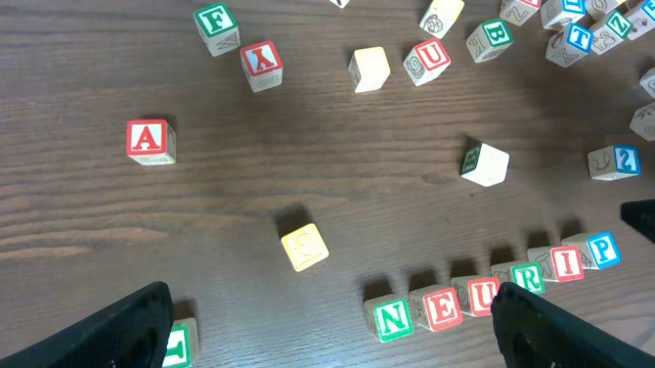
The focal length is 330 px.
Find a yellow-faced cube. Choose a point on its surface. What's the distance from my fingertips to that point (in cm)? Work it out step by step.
Where the fingertips would meet: pixel (326, 301), depth ≈ 9.5 cm
Yellow-faced cube: pixel (305, 248), depth ≈ 27.0 cm
Forward = object depth - fingertip depth = 27.0 - 9.5 = 17.5 cm
Right of the fingertips ≈ -1.9 cm
Down from the fingertips ≈ 1.9 cm
Total distance = sqrt(forward^2 + right^2 + down^2) = sqrt(17.5^2 + (-1.9)^2 + 1.9^2) = 17.7 cm
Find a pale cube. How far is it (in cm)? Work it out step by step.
Position in the image: (487, 159)
Edge pixels: (478, 183), (493, 147)
Span in pixels = sqrt((493 - 478)^2 + (183 - 147)^2) = 39 px
True span ≈ 3.7 cm
Distance from the camera = focal length * true span / span in pixels = 330 * 3.7 / 39 = 31.3 cm
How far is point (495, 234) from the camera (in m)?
0.334
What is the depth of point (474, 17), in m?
0.385
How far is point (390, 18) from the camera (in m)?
0.365
